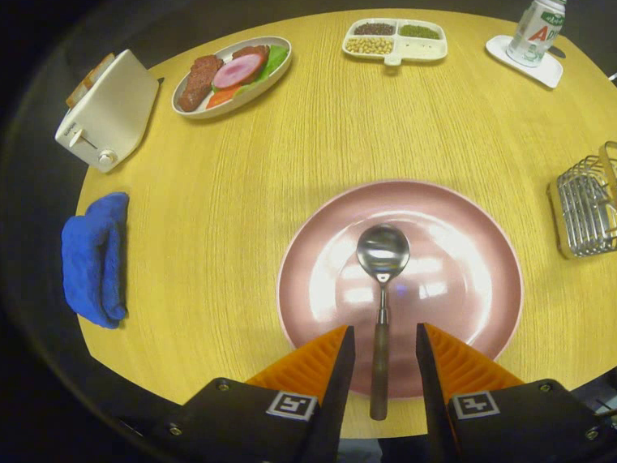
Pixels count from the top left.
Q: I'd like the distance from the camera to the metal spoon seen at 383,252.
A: 19.0cm
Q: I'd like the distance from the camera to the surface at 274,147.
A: 28.1cm
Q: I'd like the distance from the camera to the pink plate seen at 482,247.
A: 18.1cm
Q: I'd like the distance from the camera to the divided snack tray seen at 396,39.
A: 29.1cm
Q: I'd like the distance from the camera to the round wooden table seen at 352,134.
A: 26.2cm
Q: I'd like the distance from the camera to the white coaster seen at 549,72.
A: 21.8cm
